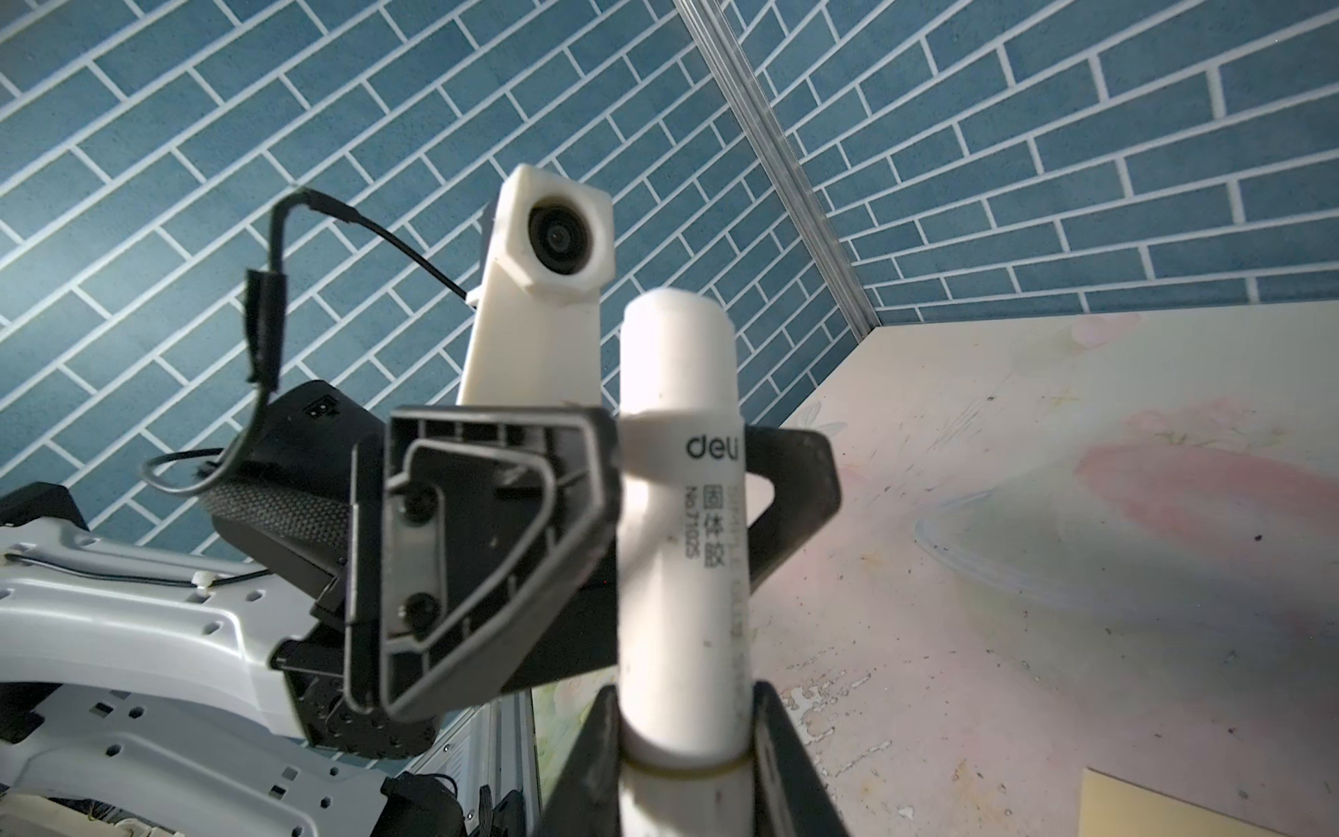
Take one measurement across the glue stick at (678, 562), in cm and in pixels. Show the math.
Actual size ≈ 2.3 cm
Opposite edges: (618, 562), (748, 562)
Apparent size = 748 - 618 = 130 px
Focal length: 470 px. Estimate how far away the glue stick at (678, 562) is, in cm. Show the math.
Distance = focal length · actual size / apparent size = 470 · 2.3 / 130 = 8.3 cm
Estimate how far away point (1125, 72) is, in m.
0.365
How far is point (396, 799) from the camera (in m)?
0.346
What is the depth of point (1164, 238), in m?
0.415
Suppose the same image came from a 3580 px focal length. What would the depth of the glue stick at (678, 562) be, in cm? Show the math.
Distance = focal length · actual size / apparent size = 3580 · 2.3 / 130 = 63.3 cm
